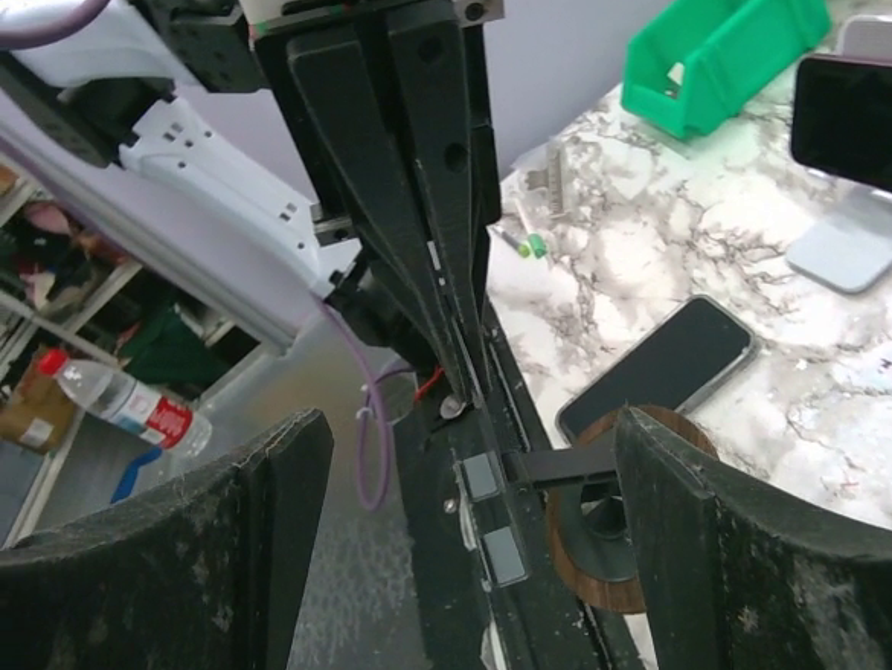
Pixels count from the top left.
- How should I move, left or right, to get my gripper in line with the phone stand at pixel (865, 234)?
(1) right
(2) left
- 1
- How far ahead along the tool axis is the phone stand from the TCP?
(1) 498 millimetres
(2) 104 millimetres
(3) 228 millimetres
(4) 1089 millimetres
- 3
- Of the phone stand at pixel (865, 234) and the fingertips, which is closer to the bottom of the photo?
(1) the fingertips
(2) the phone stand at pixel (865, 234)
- 1
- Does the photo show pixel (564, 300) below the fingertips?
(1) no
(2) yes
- 1
